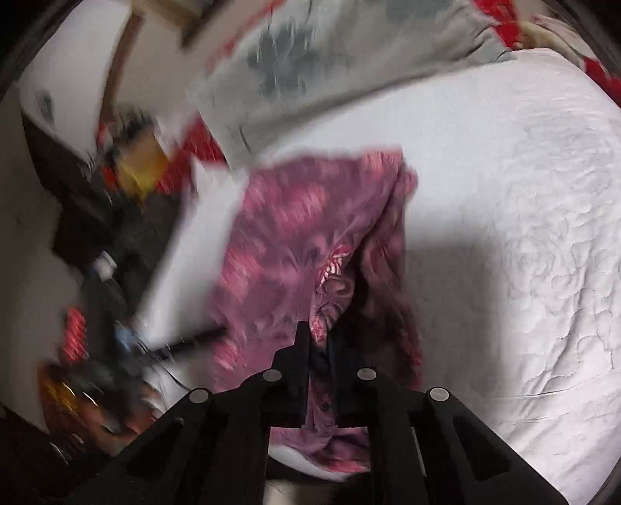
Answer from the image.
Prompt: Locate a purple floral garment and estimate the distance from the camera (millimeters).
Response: (x=310, y=218), 190 millimeters

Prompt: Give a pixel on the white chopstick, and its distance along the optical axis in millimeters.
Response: Not in the image

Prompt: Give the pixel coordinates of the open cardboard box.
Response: No open cardboard box in view

